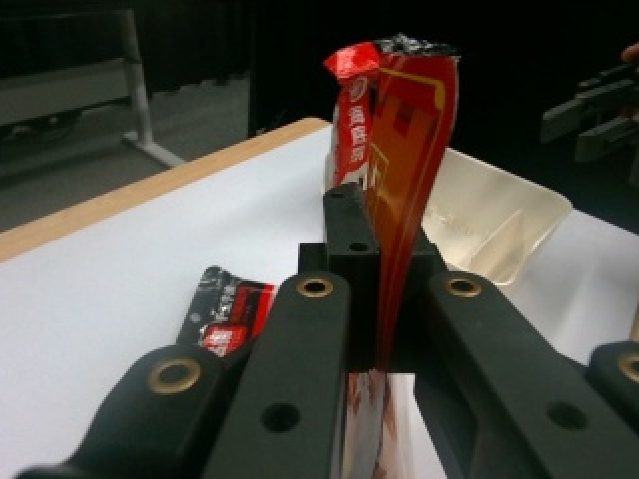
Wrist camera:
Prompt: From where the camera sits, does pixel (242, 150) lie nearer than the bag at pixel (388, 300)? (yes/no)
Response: No

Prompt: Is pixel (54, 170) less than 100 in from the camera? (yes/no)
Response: Yes

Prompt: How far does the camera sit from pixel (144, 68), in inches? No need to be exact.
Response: 92 in

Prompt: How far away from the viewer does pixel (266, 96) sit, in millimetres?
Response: 1614 mm

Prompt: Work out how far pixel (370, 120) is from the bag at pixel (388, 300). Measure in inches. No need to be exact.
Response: 15 in

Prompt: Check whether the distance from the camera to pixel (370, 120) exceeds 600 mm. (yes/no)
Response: No

